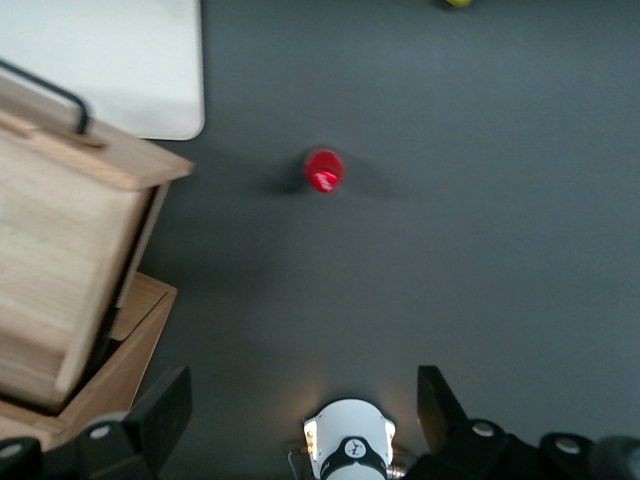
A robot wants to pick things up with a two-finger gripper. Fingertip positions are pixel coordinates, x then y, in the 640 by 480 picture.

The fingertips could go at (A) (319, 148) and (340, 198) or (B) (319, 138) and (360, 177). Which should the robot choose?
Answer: A

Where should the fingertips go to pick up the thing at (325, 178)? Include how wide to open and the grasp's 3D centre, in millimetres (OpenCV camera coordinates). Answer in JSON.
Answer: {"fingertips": [[300, 177], [343, 167]], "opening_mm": 56, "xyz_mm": [-3, -87, 491]}

